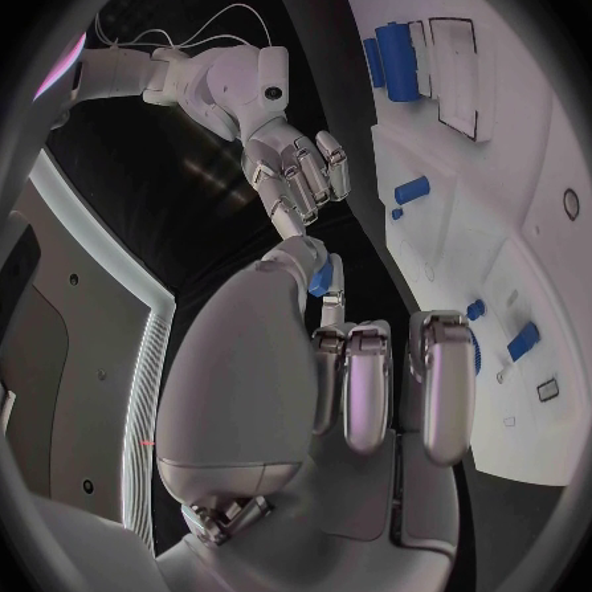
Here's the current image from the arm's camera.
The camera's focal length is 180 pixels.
- Which is closer: the point at 158,331, the point at 437,268?
- The nearer one is the point at 437,268.
- Give me the depth of the point at 351,158.
- Maybe 37.9 centimetres.
- If I'm looking through this camera, how far away is the point at 363,117?
- Around 23.5 centimetres.
- between the point at 146,305 and the point at 370,197 which is further from camera
- It's the point at 146,305.
- distance camera the point at 146,352
- That's 102.7 centimetres.
- distance from the point at 146,352 to the point at 370,197?
- I get 152.0 centimetres.
